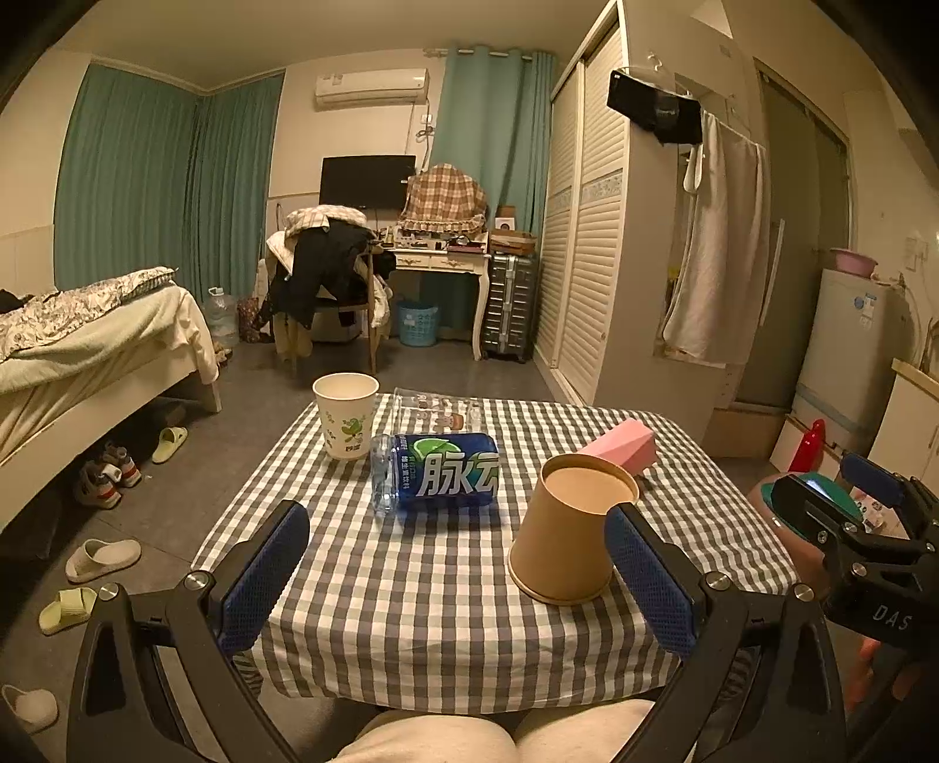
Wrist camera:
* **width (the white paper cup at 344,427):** 0.056 metres
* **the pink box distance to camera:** 0.347 metres
